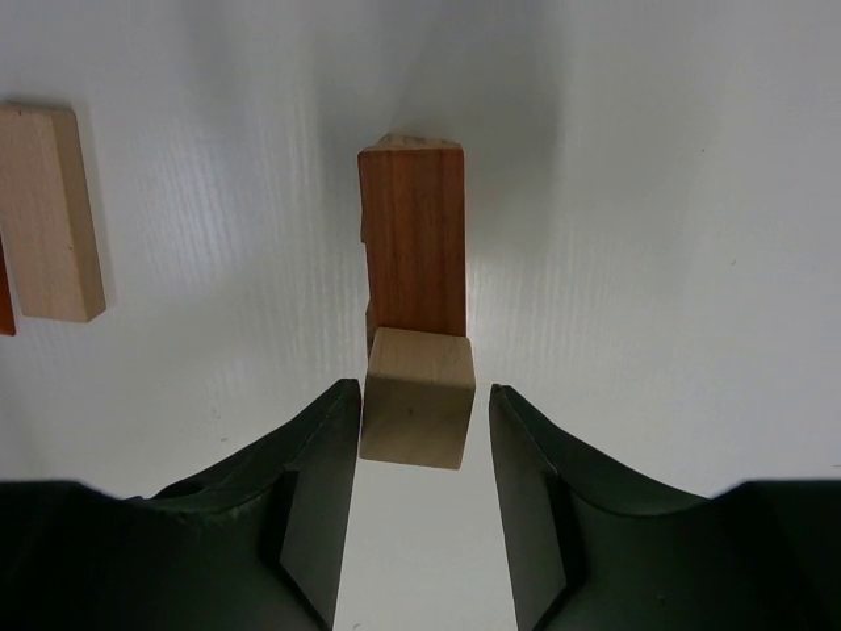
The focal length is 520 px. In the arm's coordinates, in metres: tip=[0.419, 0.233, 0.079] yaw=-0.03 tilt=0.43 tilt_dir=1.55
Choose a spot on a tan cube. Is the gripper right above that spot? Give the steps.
Tan cube: at (418, 381)
Going straight down, the gripper lands at: (420, 397)
Gap right in the image: about 0.000 m
Gap up in the image: about 0.010 m
Image right, in the arm's axes = (cos(yaw), sin(yaw)) = (cos(-0.03), sin(-0.03)) = (1.000, -0.030)
Image up, in the arm's axes = (-sin(yaw), cos(yaw)) = (0.030, 1.000)
Move = gap right * image right + gap up * image up = 0.000 * (1.000, -0.030) + 0.010 * (0.030, 1.000) = (0.000, 0.010) m
New position = tip + move = (0.419, 0.233) + (0.000, 0.010) = (0.419, 0.243) m
Length of the move = sqrt(0.000^2 + 0.010^2) = 0.010 m
Lined up (within 0.02 m)? 0.010 < 0.02, so yes
